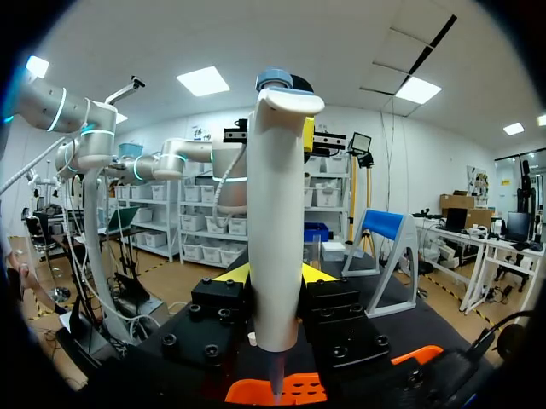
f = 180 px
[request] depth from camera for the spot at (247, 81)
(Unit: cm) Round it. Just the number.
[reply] 208
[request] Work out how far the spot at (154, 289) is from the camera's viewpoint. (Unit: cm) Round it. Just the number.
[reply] 150
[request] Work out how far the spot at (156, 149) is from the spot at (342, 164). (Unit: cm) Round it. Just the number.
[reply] 349
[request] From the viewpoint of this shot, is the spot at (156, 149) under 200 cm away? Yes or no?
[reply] No
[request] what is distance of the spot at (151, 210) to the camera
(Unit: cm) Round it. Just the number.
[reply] 283
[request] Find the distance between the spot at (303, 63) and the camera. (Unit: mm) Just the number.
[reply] 1659
